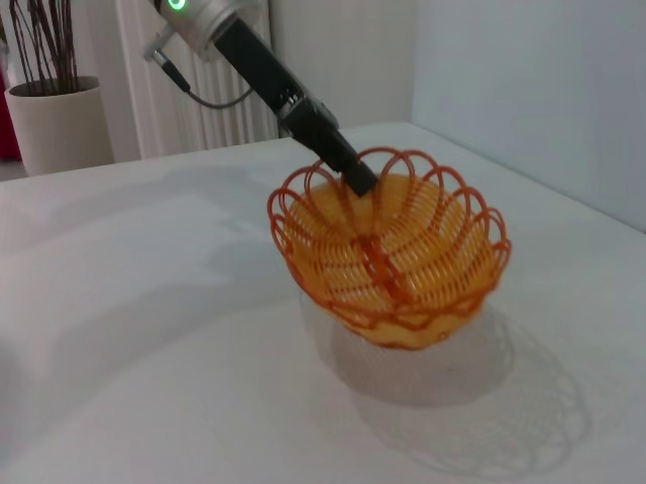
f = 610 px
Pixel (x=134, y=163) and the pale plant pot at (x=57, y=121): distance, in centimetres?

143.0

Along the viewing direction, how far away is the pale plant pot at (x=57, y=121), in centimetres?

197.4

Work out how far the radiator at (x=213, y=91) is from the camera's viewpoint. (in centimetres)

176.4

